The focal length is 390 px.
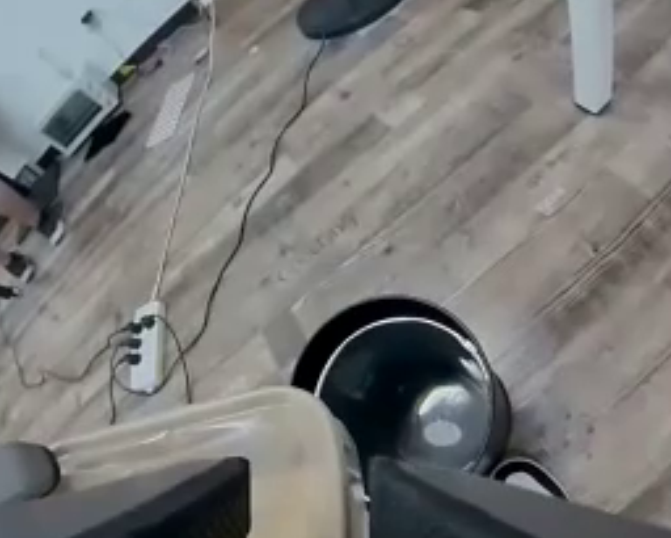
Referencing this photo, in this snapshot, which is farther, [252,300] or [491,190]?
[252,300]

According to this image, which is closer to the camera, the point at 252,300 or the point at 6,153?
the point at 252,300

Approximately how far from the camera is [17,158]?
2.01 metres

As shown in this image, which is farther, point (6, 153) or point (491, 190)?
point (6, 153)

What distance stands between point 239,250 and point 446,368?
1.940 ft

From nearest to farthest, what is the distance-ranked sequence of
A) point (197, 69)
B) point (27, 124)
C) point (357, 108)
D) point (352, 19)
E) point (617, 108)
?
point (617, 108)
point (357, 108)
point (352, 19)
point (197, 69)
point (27, 124)

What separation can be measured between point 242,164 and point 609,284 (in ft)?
3.13

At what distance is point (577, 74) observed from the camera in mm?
652

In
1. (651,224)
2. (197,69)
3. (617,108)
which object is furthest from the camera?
(197,69)

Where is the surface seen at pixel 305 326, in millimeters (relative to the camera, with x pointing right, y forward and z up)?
(-60, 797, -116)

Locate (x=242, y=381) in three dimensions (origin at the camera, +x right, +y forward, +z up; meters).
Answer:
(-0.194, 0.811, -0.239)

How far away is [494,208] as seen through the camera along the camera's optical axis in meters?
0.72

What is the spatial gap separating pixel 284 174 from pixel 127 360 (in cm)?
63.6

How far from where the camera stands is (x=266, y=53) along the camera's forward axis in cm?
137.2

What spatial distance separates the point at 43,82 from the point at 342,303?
89.72 inches

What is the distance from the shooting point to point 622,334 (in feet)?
1.78

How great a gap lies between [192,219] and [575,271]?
0.98 m

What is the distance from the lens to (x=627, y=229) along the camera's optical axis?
59.4cm

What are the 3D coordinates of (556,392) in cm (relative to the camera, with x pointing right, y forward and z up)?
(33.3, 55.4, -18.3)

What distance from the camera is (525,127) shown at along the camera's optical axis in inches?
29.77

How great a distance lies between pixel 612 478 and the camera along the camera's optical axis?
473mm

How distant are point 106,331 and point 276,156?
75.2cm

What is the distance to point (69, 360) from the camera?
1.17m
